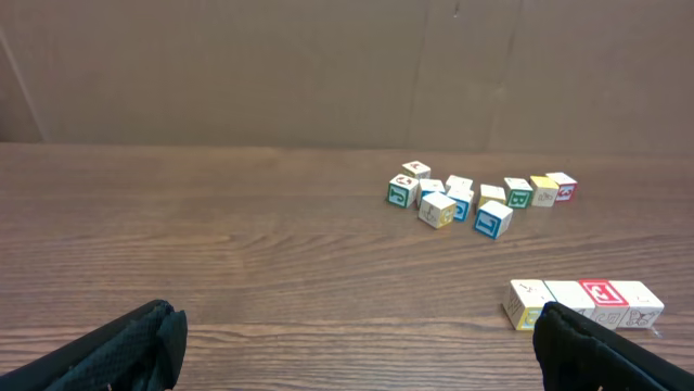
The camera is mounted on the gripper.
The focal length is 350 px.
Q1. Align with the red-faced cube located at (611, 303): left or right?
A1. Right

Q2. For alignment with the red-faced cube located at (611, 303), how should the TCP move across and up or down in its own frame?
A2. Right: 0.218 metres, then down: 0.134 metres

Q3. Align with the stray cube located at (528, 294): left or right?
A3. Right

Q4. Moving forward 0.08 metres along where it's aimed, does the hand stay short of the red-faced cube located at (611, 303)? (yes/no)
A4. Yes

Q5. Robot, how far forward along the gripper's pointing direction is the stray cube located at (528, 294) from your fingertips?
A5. 0.157 metres

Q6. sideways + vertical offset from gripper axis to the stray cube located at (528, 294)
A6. Right: 0.152 metres, then down: 0.131 metres

